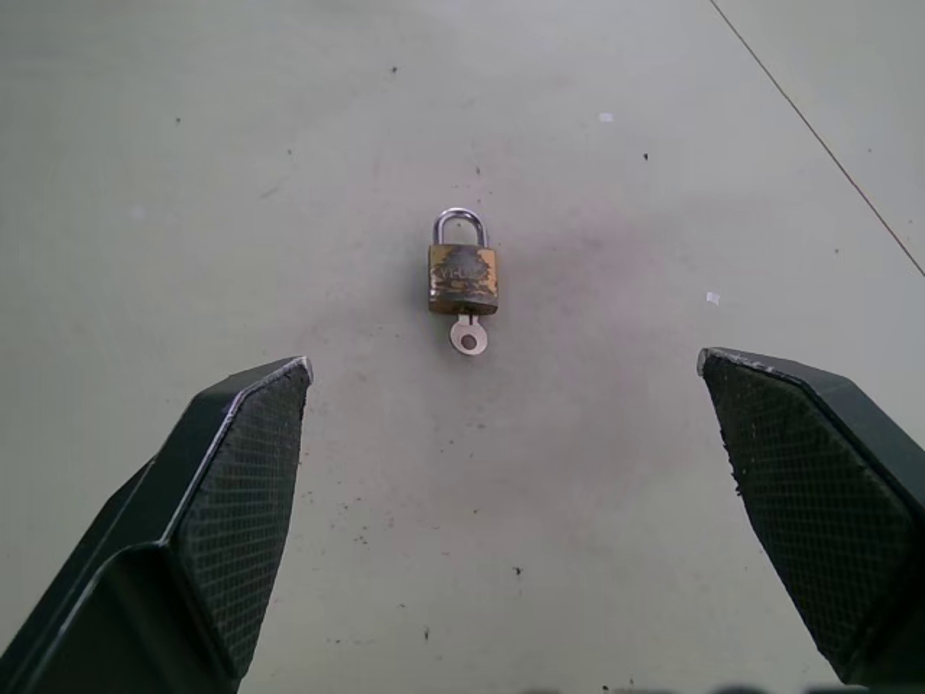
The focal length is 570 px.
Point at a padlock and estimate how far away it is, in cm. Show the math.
Pixel: (464, 268)
Edge pixels: (429, 262), (496, 262)
Apparent size = 496 − 429 = 67 px
Real size ≈ 2.4 cm
Distance from the camera = focal length × real size ÷ apparent size = 570 × 2.4 ÷ 67 = 20.4 cm
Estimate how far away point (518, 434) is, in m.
0.18
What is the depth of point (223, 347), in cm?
18.5
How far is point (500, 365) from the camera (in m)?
0.20
